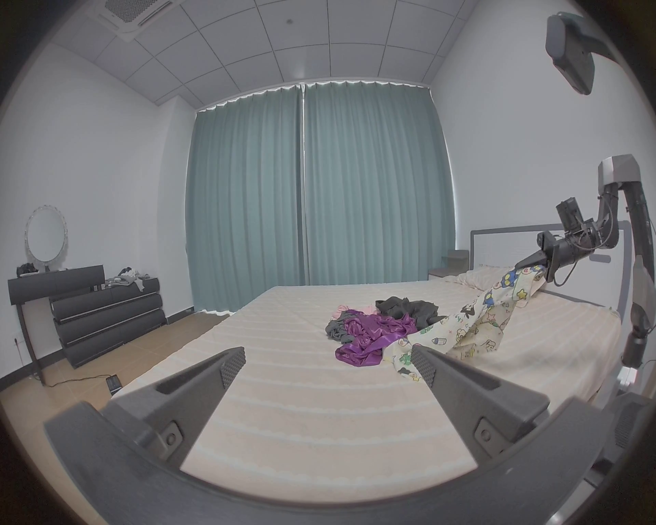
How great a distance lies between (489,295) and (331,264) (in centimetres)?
159.9

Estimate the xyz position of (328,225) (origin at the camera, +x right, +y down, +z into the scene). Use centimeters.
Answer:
(1.4, -38.6, 183.5)

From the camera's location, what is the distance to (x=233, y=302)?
6.602ft

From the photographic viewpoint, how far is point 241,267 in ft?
6.41

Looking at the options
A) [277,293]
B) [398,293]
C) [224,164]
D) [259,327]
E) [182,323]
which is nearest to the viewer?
[259,327]

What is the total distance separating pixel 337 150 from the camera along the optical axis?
175.1 centimetres

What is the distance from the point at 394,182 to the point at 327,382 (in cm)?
193.8

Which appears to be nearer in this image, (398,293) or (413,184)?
(398,293)

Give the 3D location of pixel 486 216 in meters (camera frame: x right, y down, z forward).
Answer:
(1.470, -0.426, 1.267)

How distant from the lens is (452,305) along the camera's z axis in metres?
0.82

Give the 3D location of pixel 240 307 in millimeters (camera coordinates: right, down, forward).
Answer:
(-1085, 566, 2022)

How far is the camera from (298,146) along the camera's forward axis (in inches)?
69.21

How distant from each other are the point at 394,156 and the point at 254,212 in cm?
169.6

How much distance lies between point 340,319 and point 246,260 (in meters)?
1.59

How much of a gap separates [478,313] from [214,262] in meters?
2.39

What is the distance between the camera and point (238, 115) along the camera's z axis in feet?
5.72

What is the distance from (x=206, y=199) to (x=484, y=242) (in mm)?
3093

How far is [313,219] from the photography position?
1831 millimetres

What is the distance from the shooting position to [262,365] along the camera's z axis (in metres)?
0.47

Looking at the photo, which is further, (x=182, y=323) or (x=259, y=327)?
(x=182, y=323)

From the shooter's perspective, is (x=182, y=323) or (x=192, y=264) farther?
(x=192, y=264)

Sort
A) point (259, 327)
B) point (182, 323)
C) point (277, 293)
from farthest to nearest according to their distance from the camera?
1. point (182, 323)
2. point (277, 293)
3. point (259, 327)

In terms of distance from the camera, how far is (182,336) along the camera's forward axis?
133.6cm
